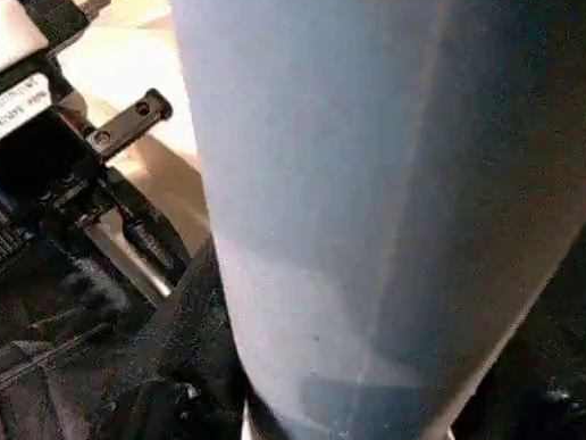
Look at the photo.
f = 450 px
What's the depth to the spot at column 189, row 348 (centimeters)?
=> 7.9 cm
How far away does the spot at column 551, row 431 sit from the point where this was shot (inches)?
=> 2.7 in
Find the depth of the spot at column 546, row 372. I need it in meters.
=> 0.073 m
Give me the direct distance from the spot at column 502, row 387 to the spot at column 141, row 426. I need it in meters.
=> 0.060 m
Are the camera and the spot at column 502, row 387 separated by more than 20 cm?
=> no
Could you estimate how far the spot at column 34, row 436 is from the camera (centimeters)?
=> 20.4 cm
